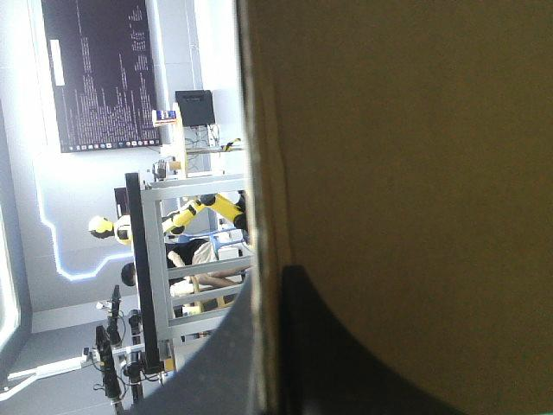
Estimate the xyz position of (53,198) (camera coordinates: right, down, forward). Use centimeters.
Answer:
(-230.8, 12.8, 452.6)

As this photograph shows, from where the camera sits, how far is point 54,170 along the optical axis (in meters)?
4.528

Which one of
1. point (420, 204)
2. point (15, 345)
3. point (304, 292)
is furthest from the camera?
point (15, 345)

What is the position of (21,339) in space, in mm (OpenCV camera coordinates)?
(-2471, 1504, 4237)

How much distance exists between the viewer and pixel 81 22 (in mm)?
4577

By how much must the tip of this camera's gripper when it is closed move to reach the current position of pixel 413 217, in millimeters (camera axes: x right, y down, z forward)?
(42, -22, 15)

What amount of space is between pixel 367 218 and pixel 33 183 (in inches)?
197.74

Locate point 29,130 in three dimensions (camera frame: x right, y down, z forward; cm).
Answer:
(-251.9, -58.3, 447.2)

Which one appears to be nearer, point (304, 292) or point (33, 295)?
point (304, 292)

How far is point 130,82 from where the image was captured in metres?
4.706

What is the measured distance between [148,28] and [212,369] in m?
5.170

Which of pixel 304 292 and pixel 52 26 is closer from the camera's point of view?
pixel 304 292

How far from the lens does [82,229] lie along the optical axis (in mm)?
4592

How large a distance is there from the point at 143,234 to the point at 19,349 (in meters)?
3.633

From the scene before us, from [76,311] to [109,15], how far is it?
317.5 cm

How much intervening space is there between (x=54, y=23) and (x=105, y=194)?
1.854 metres

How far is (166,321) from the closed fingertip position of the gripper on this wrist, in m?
1.540

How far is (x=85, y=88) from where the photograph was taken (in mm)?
4604

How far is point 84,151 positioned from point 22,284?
148.9 centimetres

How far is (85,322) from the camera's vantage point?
14.997 feet

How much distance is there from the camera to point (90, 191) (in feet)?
15.119

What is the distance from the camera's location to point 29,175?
4473 mm

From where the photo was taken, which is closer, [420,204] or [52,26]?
[420,204]

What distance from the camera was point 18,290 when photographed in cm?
432.3

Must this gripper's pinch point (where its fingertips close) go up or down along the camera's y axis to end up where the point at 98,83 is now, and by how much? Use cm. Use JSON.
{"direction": "up", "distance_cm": 114.0}

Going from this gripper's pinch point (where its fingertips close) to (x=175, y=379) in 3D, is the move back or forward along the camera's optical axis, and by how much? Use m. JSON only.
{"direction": "back", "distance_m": 0.051}

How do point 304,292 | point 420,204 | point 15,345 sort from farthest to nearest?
point 15,345, point 420,204, point 304,292
